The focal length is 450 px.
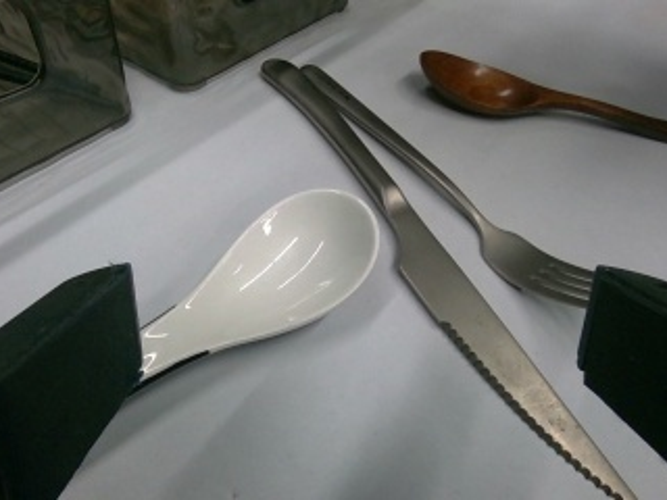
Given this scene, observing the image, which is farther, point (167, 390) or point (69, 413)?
point (167, 390)

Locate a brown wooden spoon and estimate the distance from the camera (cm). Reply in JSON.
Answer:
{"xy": [545, 96], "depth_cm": 23.5}

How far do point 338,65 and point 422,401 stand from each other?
188 mm

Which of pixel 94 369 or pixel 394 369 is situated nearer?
pixel 94 369

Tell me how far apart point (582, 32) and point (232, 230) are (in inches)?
11.97

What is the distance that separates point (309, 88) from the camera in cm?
22.2

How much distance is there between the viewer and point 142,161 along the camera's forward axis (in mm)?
182

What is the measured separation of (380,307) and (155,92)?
15.0cm

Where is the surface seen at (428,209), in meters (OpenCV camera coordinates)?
(0.039, -0.017, 0.186)

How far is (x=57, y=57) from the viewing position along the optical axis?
155 millimetres

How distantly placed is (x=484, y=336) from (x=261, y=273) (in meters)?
0.075

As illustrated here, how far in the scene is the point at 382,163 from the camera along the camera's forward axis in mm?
200

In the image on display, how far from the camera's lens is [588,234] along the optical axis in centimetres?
19.2

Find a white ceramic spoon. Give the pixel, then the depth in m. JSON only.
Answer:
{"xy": [284, 267], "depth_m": 0.144}

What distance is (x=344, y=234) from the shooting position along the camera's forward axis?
14.8 centimetres

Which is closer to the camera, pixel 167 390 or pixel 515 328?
pixel 167 390

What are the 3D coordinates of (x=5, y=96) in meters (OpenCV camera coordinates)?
(-0.111, -0.052, 0.148)

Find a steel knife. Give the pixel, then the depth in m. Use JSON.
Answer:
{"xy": [459, 303], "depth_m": 0.156}

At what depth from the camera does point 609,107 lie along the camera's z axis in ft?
0.783

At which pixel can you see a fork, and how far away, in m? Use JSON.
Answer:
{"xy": [490, 240], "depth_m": 0.178}

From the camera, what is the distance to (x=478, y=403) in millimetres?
137
